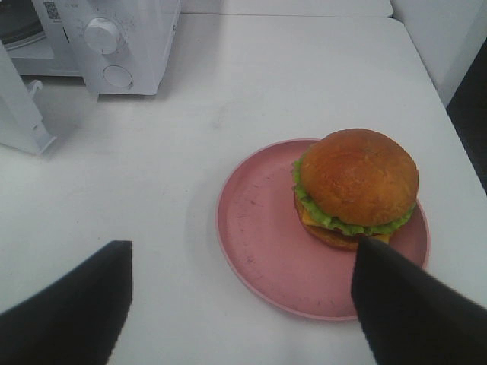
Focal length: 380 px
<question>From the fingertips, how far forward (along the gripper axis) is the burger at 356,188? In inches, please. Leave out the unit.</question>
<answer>7.6</answer>
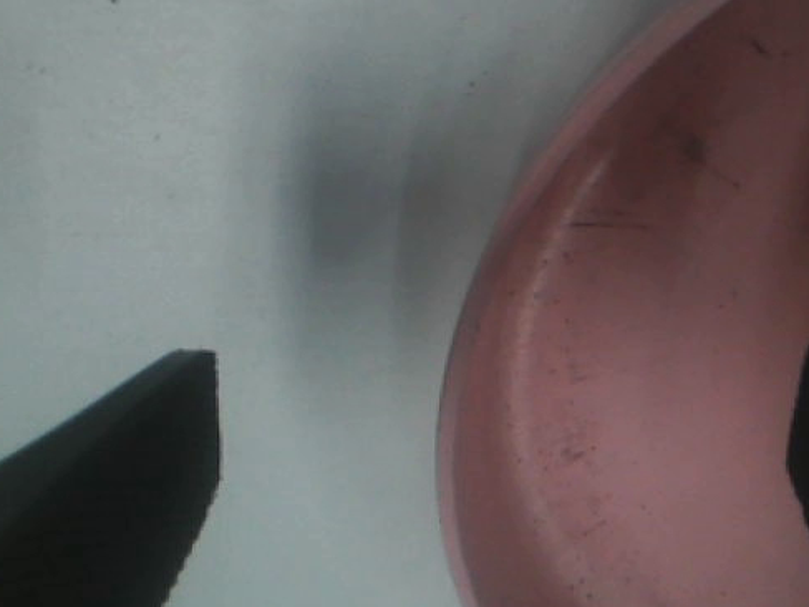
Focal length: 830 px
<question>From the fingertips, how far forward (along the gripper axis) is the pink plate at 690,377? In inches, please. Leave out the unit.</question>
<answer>1.5</answer>
